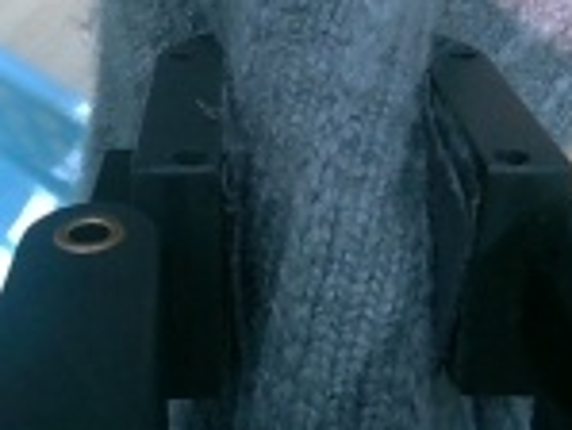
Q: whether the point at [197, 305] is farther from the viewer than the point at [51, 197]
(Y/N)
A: N.
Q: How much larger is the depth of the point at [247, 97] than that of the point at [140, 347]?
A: 3.0 cm.
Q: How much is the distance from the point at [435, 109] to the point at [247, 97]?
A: They're about 2.1 cm apart.
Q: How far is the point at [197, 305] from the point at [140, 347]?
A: roughly 2.2 cm
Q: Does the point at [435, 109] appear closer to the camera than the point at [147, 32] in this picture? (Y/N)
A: Y.
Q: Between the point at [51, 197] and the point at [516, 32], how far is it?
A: Roughly 19.3 cm in a straight line.
